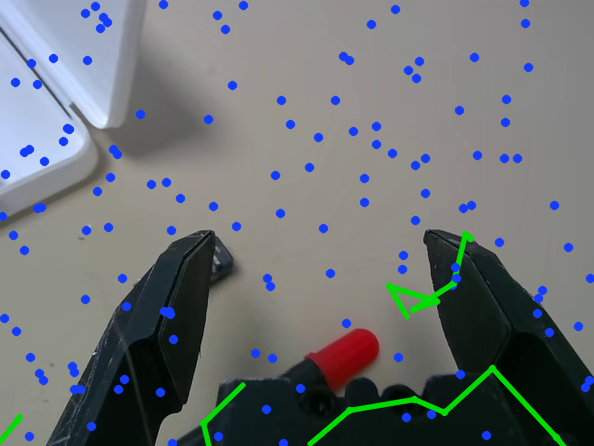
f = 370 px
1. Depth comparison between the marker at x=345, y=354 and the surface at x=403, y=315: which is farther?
surface at x=403, y=315
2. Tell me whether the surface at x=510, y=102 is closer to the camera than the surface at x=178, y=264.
no
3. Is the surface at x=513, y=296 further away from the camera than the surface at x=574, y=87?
no
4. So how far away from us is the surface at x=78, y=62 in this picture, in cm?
18.2
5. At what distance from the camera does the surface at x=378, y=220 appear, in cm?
21.4
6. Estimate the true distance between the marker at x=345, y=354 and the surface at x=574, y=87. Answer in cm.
32.5
